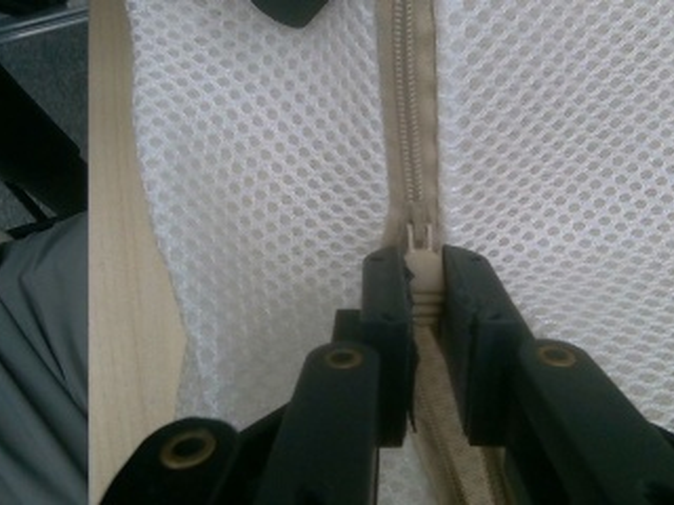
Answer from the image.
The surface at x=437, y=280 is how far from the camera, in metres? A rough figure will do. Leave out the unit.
0.09
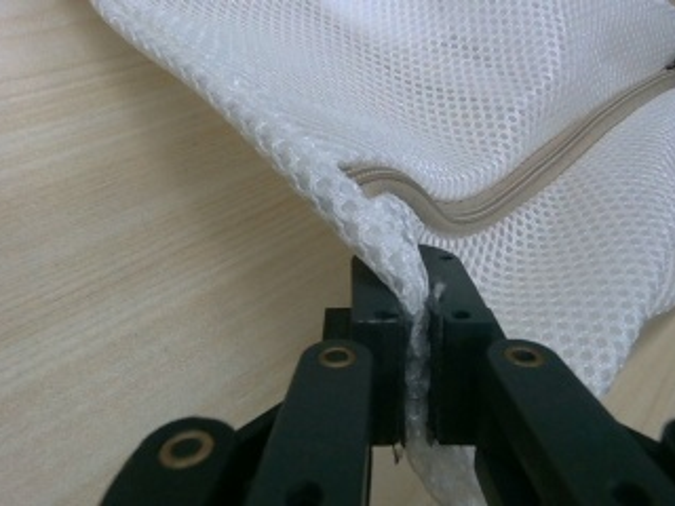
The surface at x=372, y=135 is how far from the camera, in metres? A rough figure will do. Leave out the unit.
0.17
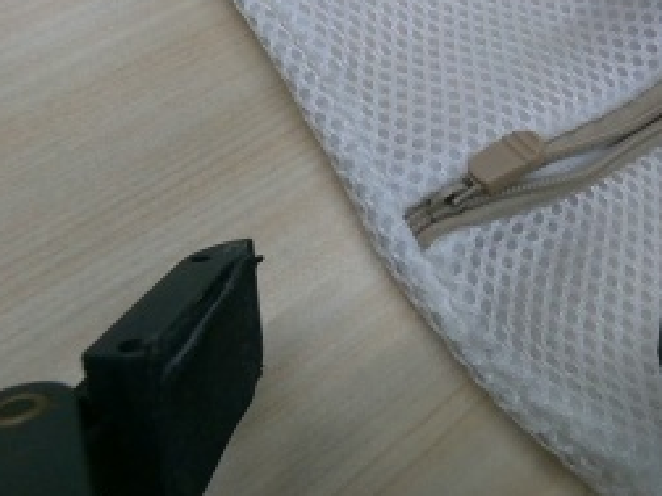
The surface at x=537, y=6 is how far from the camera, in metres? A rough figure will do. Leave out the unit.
0.15
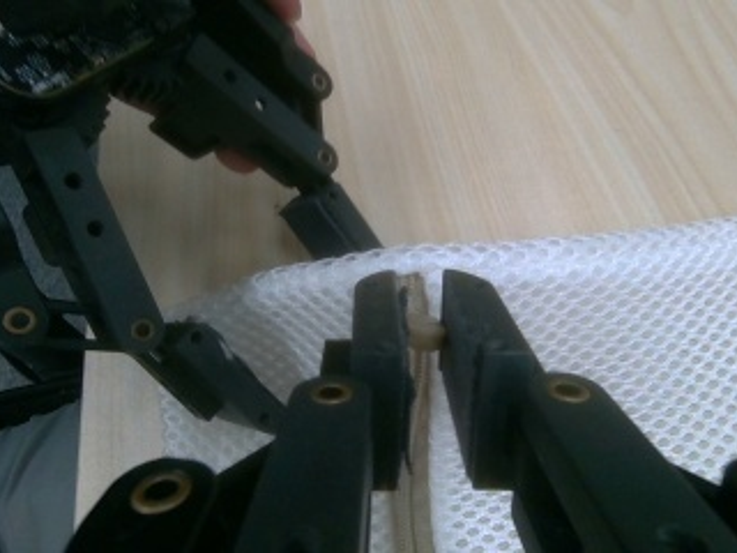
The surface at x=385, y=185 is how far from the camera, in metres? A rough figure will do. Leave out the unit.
0.19
